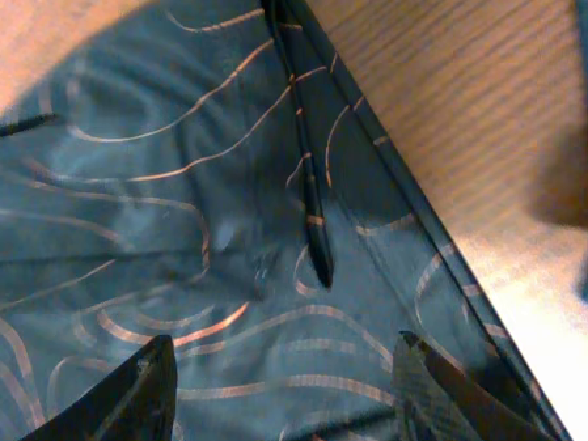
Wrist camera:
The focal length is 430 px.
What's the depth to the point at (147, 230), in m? 0.165 metres
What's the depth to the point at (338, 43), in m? 0.135 metres
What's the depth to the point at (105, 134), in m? 0.162 metres
